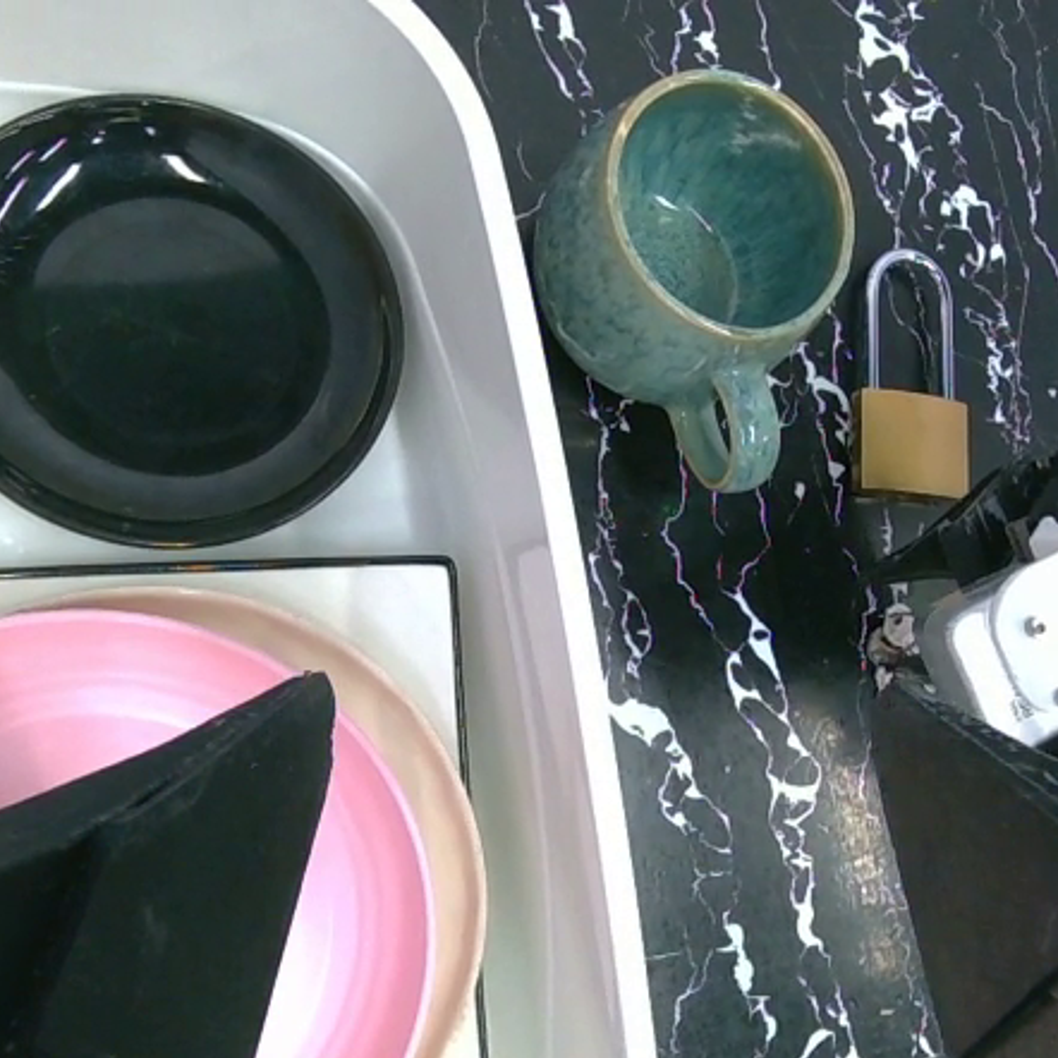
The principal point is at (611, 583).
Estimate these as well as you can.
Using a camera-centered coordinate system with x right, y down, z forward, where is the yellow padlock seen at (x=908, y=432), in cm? (13.0, -6.6, 40.9)
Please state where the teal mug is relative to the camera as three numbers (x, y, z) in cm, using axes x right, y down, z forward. (3.5, -15.1, 38.4)
